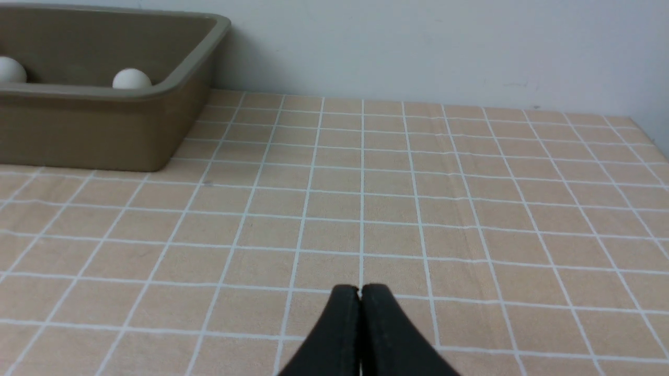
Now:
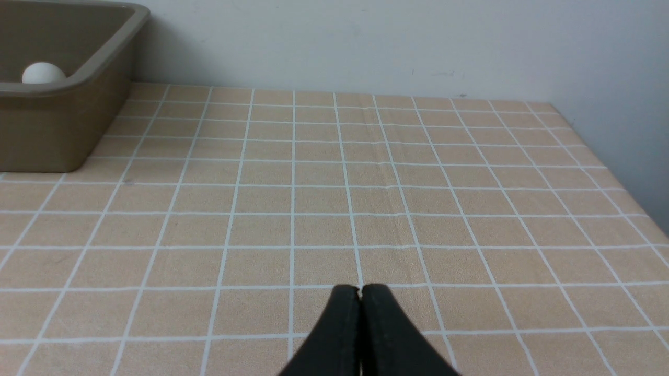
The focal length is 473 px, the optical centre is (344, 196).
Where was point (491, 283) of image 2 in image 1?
[567, 304]
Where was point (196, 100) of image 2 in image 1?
[269, 107]
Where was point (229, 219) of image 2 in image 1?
[300, 223]
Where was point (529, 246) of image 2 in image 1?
[608, 268]
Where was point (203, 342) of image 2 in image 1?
[275, 342]
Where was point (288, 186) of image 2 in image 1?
[358, 193]
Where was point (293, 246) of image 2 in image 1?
[363, 254]
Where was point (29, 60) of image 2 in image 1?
[120, 67]
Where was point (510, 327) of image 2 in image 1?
[587, 352]
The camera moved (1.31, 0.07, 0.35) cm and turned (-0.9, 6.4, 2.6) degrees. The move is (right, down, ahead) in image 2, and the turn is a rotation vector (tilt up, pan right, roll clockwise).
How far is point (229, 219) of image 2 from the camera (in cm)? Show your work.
Same point in image 1: (300, 223)
Lens distortion: small
Without the rotation = (300, 223) rotated by (0.9, -6.4, -2.6) degrees = (247, 219)
Disparity in x = 247 - 229 = 18 px
Pixels from centre = 247 - 344 = -97 px
Depth = (focal length * move right - pixels from centre * move ahead) / disparity = (473 * 1.31 - (-97) * 0.35) / 18 = (619.63 - (-33.95)) / 18 = 653.58 / 18 = 36.3 cm
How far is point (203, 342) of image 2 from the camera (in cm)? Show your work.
Same point in image 1: (275, 342)
Lens distortion: small
Without the rotation = (275, 342) rotated by (0.9, -6.4, -2.6) degrees = (227, 341)
Disparity in x = 227 - 203 = 24 px
Pixels from centre = 227 - 344 = -117 px
Depth = (focal length * move right - pixels from centre * move ahead) / disparity = (473 * 1.31 - (-117) * 0.35) / 24 = (619.63 - (-40.95)) / 24 = 660.58 / 24 = 27.5 cm
